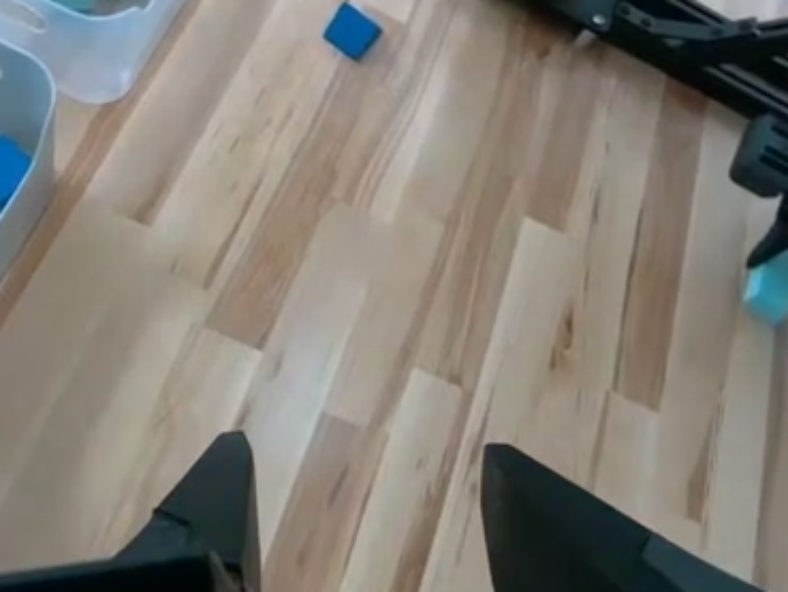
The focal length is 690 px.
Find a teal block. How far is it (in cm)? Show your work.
Position in the image: (769, 291)
Endpoints: (765, 320), (777, 257)
Size in pixels = √((777 - 765)² + (320 - 257)²) = 64 px
Physical size ≈ 4.7 cm
Distance from the camera = focal length · physical size / size in pixels = 690 · 4.7 / 64 = 50.7 cm
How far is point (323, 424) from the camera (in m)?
0.40
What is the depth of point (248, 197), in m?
0.43
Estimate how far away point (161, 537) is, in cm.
6.9
